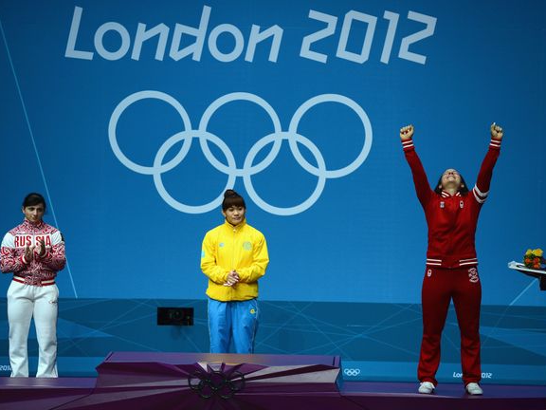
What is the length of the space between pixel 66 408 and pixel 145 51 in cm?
622

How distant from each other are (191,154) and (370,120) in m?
1.69

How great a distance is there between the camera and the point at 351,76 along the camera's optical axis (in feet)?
49.9

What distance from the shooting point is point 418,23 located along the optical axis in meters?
15.1

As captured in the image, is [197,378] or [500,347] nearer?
[197,378]

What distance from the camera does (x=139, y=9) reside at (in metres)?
15.3

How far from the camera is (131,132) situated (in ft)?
50.5

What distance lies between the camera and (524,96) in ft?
49.2

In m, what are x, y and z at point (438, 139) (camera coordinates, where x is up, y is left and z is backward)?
(0.60, -1.51, -15.09)

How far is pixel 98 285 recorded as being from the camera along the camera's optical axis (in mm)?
15443

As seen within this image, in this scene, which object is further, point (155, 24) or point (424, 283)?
point (155, 24)

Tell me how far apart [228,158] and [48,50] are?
1.96 meters

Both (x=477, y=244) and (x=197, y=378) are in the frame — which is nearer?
(x=197, y=378)

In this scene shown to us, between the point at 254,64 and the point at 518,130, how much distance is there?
2513 millimetres

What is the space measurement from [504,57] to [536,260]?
475 centimetres

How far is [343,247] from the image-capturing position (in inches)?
602

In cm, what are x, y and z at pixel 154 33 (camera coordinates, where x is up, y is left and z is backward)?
(159, 110, -1533)

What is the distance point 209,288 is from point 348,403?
3.44 meters

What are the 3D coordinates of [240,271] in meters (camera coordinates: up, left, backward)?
(-0.51, 0.25, -12.73)

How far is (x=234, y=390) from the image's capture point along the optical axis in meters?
9.77

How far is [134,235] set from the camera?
15452mm
